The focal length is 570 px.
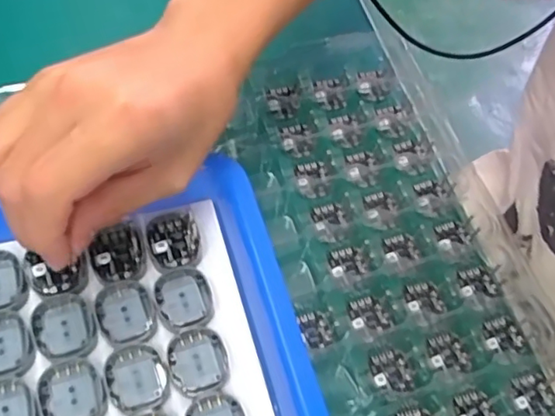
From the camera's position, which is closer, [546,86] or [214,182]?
[214,182]

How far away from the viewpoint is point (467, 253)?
314mm

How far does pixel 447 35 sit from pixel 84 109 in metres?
1.310

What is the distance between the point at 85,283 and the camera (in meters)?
0.263

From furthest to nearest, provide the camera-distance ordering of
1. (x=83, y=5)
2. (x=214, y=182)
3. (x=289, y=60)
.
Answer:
(x=83, y=5), (x=289, y=60), (x=214, y=182)

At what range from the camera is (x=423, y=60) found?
4.351 feet

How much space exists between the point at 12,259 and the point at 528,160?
299 mm

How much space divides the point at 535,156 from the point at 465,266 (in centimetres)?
9.4

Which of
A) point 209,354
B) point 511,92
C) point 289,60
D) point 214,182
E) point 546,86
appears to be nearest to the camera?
point 209,354

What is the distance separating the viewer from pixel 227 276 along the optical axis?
0.274 m

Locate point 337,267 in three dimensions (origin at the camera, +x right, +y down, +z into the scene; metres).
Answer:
(0.033, 0.032, 0.309)

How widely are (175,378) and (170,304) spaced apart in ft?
0.106

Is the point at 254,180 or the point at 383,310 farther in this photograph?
the point at 254,180

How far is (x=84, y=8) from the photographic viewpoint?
0.456 metres

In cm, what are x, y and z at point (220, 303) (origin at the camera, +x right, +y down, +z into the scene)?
(-2.6, 4.4, 26.7)

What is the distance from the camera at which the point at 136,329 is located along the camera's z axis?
25.2 centimetres

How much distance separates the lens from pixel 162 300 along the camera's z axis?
0.848 feet

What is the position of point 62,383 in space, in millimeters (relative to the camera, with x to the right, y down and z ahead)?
(-88, 72, 236)

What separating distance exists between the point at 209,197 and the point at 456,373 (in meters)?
0.153

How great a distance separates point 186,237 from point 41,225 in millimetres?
82

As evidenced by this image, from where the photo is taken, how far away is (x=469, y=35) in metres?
1.366

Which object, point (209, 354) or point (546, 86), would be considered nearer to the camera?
point (209, 354)

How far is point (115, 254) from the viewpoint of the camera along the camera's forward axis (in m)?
0.266
